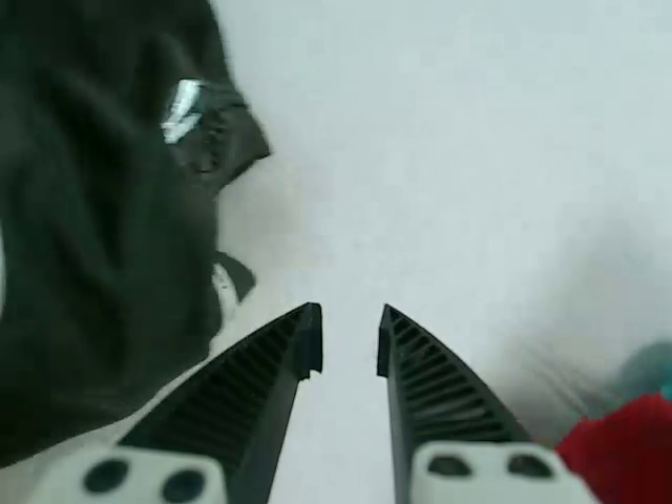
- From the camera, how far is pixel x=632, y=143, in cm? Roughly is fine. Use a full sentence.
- The camera is separated from pixel x=632, y=143 by 22 cm.
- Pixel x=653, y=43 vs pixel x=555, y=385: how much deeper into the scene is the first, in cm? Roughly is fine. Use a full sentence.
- The camera's distance to pixel x=653, y=43 is greater than its distance to pixel x=555, y=385 by 3 cm.
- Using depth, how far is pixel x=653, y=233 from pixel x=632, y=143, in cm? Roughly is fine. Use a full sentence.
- Taking depth into account, pixel x=653, y=233 and pixel x=632, y=143 are 4 cm apart.
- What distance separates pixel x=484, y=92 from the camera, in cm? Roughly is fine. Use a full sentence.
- From the lens, pixel x=484, y=92 is about 21 cm away.
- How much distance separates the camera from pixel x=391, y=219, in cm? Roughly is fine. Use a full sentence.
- The camera's distance to pixel x=391, y=219 comes out to 20 cm.
